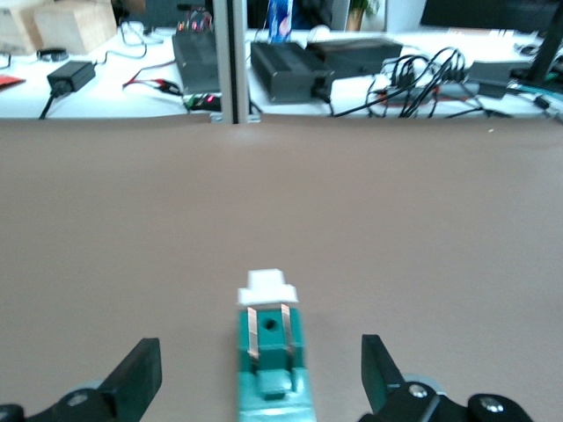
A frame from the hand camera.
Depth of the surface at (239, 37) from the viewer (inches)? That's 17.9 inches.
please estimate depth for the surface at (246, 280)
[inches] I'd estimate 11.9 inches.
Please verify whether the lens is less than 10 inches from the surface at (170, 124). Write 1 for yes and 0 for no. 0
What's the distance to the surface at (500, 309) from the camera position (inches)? It's 11.4 inches away.
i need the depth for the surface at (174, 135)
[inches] 19.8 inches, roughly.
